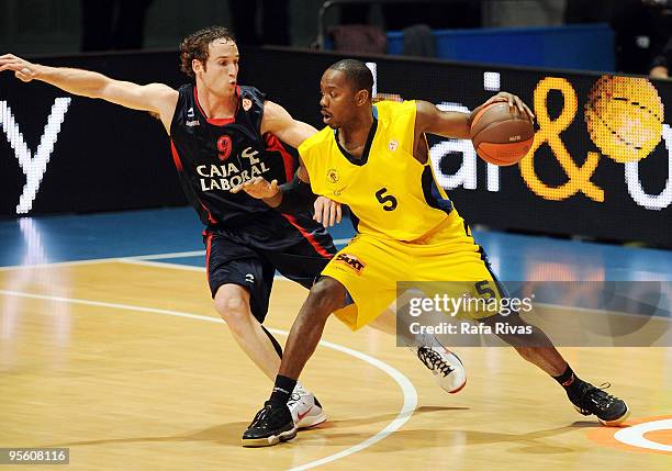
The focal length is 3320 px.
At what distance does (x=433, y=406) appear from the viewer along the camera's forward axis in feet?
55.4

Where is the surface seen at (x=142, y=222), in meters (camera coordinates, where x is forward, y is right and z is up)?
(29.11, -1.70, 0.12)

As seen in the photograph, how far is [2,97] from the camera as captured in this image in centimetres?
2803

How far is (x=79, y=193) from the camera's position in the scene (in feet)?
96.1

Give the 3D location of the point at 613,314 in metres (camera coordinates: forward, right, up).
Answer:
(21.47, 1.79, -0.51)

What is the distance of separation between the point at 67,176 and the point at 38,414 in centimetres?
1244

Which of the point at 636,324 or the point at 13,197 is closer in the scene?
the point at 636,324

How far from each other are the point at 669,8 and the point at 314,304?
16.4 m

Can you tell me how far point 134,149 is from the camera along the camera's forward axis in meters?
29.7

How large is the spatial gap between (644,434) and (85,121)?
45.8 feet

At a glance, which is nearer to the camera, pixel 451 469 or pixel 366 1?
pixel 451 469

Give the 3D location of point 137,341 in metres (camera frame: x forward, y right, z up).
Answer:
(20.08, -1.20, -0.64)

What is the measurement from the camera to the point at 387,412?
54.6ft

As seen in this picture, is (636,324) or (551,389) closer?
(551,389)

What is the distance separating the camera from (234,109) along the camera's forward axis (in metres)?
16.9

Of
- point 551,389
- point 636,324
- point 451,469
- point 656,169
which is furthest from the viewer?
point 656,169

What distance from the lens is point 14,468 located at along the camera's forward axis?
14.6 m

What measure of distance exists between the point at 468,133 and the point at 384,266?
743 millimetres

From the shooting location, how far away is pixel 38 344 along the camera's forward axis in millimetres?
19875

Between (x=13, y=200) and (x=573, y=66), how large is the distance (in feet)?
30.4

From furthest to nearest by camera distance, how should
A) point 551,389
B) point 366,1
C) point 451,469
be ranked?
point 366,1
point 551,389
point 451,469

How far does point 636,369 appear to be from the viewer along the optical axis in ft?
60.3

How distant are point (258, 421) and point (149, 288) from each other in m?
8.20
